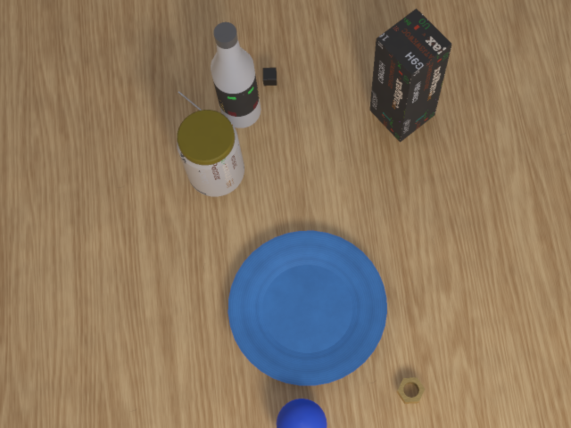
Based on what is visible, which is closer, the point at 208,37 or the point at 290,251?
the point at 290,251

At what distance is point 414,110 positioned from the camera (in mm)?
1332

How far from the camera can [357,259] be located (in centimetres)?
133.9

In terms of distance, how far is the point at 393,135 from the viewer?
141.3cm

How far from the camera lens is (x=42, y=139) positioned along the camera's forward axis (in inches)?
56.64

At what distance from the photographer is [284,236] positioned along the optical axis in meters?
1.353

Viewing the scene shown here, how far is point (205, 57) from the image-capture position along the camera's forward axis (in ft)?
4.831

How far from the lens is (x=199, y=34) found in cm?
148.7

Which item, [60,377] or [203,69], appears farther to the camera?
[203,69]

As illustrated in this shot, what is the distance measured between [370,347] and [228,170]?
0.312 metres

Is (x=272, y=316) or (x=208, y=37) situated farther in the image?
(x=208, y=37)

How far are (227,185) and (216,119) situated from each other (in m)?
0.113

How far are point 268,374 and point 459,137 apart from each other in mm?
450

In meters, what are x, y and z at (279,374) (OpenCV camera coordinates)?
(-0.008, 0.217, 1.289)

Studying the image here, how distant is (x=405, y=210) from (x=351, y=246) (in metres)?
0.100

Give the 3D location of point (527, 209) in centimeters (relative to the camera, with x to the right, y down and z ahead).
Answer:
(34.9, -0.7, 136.7)

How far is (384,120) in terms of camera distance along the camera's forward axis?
4.603ft
